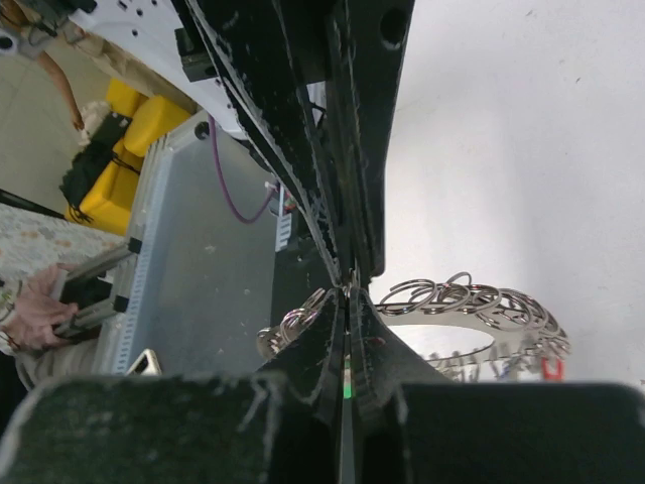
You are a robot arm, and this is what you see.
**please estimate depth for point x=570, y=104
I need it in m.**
0.428

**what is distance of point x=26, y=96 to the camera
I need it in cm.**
254.9

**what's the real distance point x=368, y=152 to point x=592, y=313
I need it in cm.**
31.4

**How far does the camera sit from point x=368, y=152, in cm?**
12.7

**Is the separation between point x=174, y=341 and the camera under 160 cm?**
yes

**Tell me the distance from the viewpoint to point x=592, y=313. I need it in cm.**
34.4

